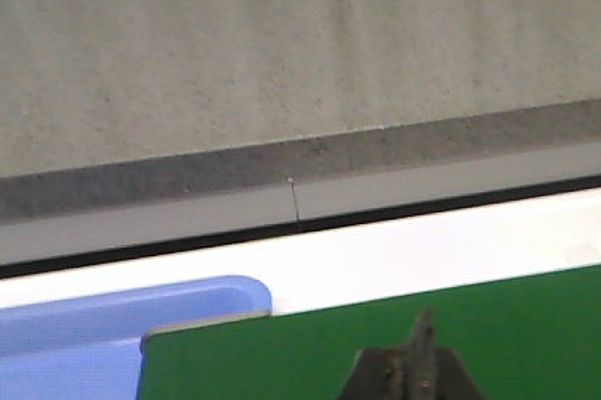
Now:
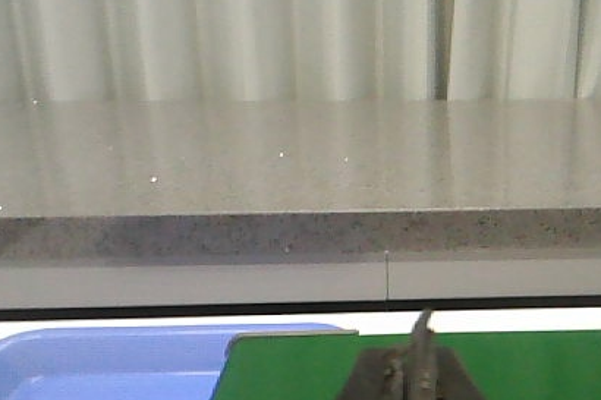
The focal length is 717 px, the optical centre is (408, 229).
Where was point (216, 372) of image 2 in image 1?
[135, 337]
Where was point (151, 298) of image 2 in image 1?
[52, 250]
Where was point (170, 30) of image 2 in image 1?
out of view
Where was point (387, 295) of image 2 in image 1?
[295, 216]
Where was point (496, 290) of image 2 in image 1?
[405, 198]
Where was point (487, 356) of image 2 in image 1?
[396, 329]
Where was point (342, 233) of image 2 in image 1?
[240, 168]
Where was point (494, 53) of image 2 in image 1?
out of view
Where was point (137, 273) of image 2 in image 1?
[29, 230]
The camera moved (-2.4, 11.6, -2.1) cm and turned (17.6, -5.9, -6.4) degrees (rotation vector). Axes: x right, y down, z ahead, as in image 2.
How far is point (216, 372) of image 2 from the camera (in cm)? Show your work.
Same point in image 1: (135, 337)
Lens distortion: small
With the camera's turn undone = (135, 337) rotated by (-17.6, 5.9, 6.4) degrees = (173, 542)
Parallax in y = 542 - 372 = 170 px
Pixels from centre = 542 - 229 = 313 px
Depth = (focal length * move down - pixels from centre * move ahead) / parallax = (717 * 11.6 - 313 * (-2.1)) / 170 = (8317.2 - (-657.3)) / 170 = 8974.5 / 170 = 52.8 cm
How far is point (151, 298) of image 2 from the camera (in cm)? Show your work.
Same point in image 1: (52, 250)
Lens distortion: small
With the camera's turn undone = (52, 250) rotated by (-17.6, 5.9, 6.4) degrees = (113, 436)
Parallax in y = 436 - 298 = 138 px
Pixels from centre = 436 - 229 = 207 px
Depth = (focal length * move down - pixels from centre * move ahead) / parallax = (717 * 11.6 - 207 * (-2.1)) / 138 = (8317.2 - (-434.7)) / 138 = 8751.9 / 138 = 63.4 cm
